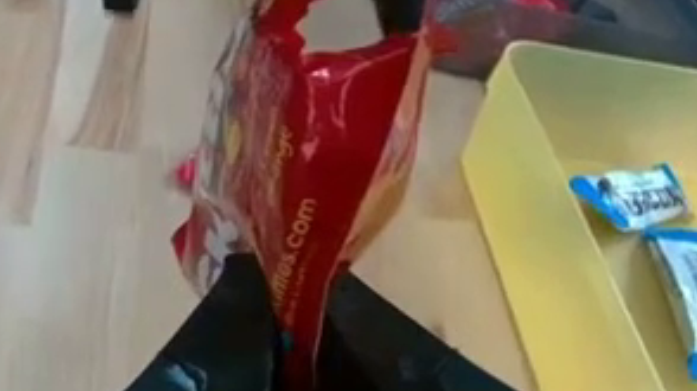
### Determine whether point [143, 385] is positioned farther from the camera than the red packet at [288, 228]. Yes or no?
no

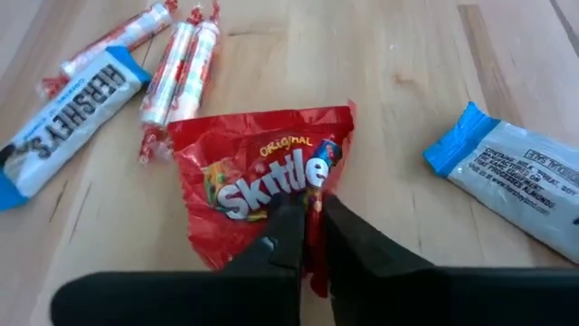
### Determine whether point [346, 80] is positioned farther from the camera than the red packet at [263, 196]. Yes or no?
yes

